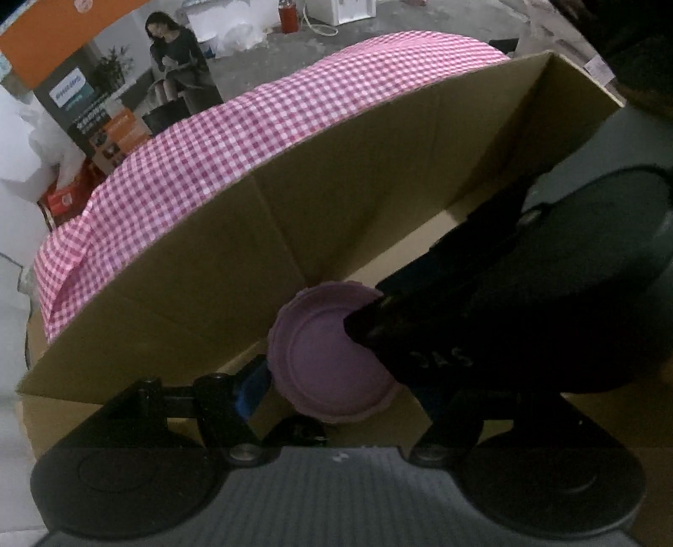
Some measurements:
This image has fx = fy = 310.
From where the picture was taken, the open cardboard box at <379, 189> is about 134 mm away.
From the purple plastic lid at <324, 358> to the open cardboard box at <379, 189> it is 84 mm.
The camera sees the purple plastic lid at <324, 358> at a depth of 154 mm.
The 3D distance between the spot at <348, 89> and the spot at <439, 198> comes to 146 mm.
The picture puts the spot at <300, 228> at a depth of 122 mm.
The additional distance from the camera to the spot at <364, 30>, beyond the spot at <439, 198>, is 910 mm.
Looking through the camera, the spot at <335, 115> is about 236 mm away.
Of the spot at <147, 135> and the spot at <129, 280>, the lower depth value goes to the spot at <129, 280>.
